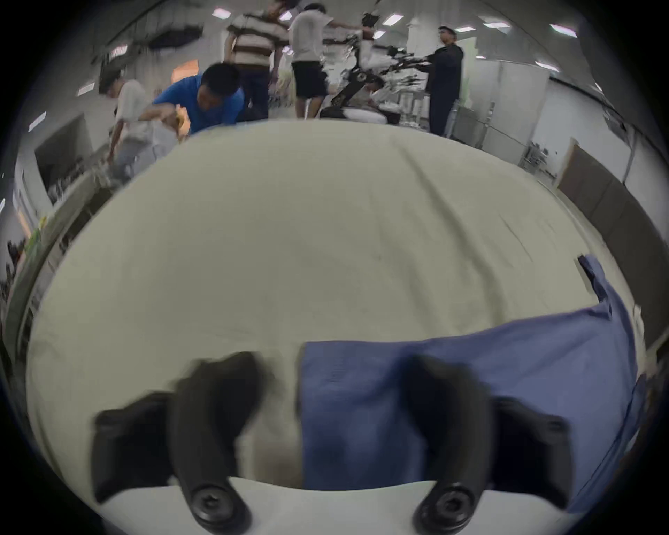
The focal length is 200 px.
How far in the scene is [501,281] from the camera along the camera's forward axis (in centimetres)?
13.9

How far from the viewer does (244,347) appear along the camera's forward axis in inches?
4.09

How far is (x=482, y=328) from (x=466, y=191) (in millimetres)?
238

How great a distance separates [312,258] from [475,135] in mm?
3957

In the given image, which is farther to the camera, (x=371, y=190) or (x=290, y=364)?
(x=371, y=190)

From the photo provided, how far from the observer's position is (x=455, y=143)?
1.771ft

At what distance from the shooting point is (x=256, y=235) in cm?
16.5

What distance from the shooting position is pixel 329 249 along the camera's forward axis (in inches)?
6.14

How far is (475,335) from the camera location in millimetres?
107

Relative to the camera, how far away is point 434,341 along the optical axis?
106 millimetres

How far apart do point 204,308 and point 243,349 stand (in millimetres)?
45

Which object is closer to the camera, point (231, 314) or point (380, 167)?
point (231, 314)

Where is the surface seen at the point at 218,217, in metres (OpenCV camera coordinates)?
(-0.123, -0.054, 0.184)

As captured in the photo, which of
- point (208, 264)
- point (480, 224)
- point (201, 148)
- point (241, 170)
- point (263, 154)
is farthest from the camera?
point (201, 148)

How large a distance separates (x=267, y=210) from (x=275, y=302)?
109mm

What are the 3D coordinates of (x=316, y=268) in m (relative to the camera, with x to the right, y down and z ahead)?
(-0.013, 0.000, 0.144)

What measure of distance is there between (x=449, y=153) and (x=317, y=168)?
1.257 ft

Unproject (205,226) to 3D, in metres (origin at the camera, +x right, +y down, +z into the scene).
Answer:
(-0.134, -0.044, 0.175)

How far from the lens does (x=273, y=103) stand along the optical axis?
180.35 inches

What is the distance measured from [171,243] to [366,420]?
22.7cm

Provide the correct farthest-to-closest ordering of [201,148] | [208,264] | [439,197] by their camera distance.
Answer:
[201,148], [439,197], [208,264]

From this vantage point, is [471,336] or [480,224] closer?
[471,336]

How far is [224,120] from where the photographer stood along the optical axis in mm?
750
